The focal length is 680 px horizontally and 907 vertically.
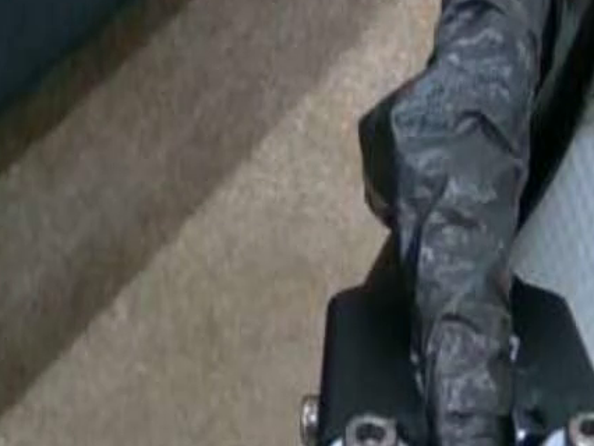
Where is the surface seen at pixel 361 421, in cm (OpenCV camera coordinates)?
(0.9, 2.1, 9.6)

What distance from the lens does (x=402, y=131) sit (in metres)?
0.119

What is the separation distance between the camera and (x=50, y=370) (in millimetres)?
469

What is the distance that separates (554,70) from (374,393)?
6.8cm

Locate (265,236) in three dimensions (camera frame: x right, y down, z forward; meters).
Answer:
(-0.022, 0.008, 0.511)

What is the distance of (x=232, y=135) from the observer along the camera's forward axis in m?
0.549

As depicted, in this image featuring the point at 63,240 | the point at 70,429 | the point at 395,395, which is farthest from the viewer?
the point at 63,240

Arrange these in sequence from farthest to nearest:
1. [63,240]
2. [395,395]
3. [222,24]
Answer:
[222,24], [63,240], [395,395]

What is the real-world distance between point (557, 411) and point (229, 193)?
440 mm

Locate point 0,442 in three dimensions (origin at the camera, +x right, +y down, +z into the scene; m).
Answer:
(-0.186, 0.105, 0.449)

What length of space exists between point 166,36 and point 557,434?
535mm

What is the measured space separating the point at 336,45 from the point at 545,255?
44.5cm

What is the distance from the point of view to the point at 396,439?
9.4 centimetres

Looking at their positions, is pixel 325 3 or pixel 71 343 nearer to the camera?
pixel 71 343

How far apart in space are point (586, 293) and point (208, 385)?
34.2cm

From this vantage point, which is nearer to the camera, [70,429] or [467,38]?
[467,38]

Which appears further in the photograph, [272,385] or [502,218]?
[272,385]

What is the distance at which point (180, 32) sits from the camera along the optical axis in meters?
0.591

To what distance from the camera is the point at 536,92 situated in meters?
0.135

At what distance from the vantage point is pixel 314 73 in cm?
57.5

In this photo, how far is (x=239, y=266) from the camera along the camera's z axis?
19.69 inches

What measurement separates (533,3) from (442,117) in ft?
0.086

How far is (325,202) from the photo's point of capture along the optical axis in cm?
52.3
